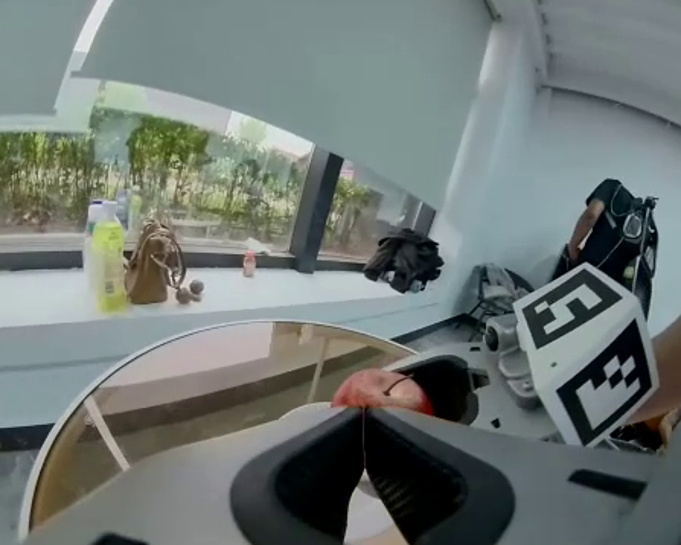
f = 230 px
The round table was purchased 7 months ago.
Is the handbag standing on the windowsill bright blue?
No, it is brown.
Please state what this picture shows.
The picture shows a gripper close to a red fruit at a round glass-topped table, in a room with a long windowsill holding several items.
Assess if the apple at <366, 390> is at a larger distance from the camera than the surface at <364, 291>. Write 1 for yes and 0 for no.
0
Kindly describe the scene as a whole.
The view looks past dark gripper jaws towards a round, transparent table in a bright room with pale walls. Large windows with lowered grey blinds look out on green plants, and various objects rest on the white ledge below. On the right are a white block bearing black square markers and a person in dark clothing further back.
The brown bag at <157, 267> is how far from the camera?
about 48.0 centimetres
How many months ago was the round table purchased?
The round table was purchased 7 months ago.
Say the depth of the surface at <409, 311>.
about 136.2 centimetres
